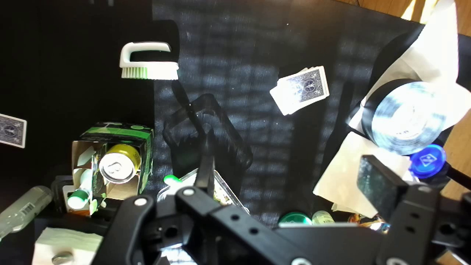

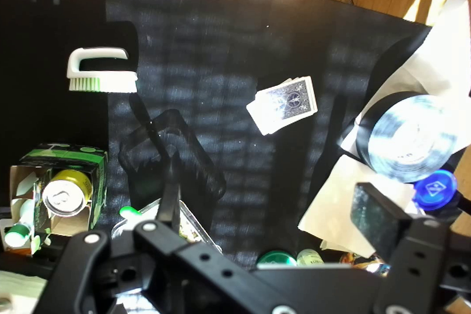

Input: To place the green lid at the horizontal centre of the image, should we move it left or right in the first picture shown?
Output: Right.
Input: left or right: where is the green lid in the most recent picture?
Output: Left.
